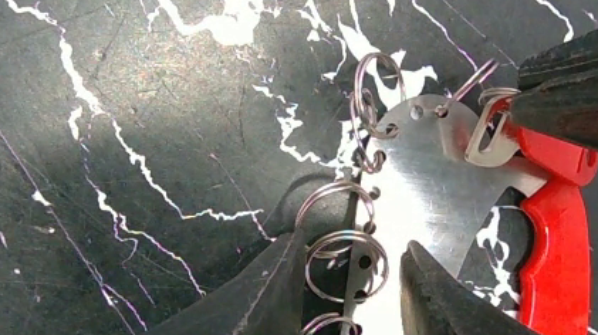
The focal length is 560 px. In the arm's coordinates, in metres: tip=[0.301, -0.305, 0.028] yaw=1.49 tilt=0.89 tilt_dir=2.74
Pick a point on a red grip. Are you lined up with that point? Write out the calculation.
Red grip: at (554, 276)
Spot straight below the gripper: (340, 247)
Error right in the image ~ 0.072 m
Error up in the image ~ -0.012 m
Image right, in the arm's axes = (cos(yaw), sin(yaw)) = (cos(1.49), sin(1.49)) = (0.081, 0.997)
Image up, in the arm's axes = (-sin(yaw), cos(yaw)) = (-0.997, 0.081)
Move = error right * image right + error up * image up = 0.072 * (0.081, 0.997) + (-0.012) * (-0.997, 0.081) = (0.018, 0.071) m
New position = tip + move = (0.301, -0.305) + (0.018, 0.071) = (0.319, -0.234) m
Distance to move = sqrt(0.018**2 + 0.071**2) = 0.073 m
Lined up (within 0.02 m)? 0.073 >= 0.02, so no
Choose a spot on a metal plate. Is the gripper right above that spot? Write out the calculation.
Metal plate: at (438, 198)
Spot straight below the gripper: (340, 247)
Error right in the image ~ 0.031 m
Error up in the image ~ 0.014 m
Image right, in the arm's axes = (cos(yaw), sin(yaw)) = (cos(1.49), sin(1.49)) = (0.081, 0.997)
Image up, in the arm's axes = (-sin(yaw), cos(yaw)) = (-0.997, 0.081)
Move = error right * image right + error up * image up = 0.031 * (0.081, 0.997) + 0.014 * (-0.997, 0.081) = (-0.011, 0.032) m
New position = tip + move = (0.301, -0.305) + (-0.011, 0.032) = (0.290, -0.273) m
Distance to move = sqrt((-0.011)**2 + 0.032**2) = 0.034 m
Lined up (within 0.02 m)? 0.034 >= 0.02, so no
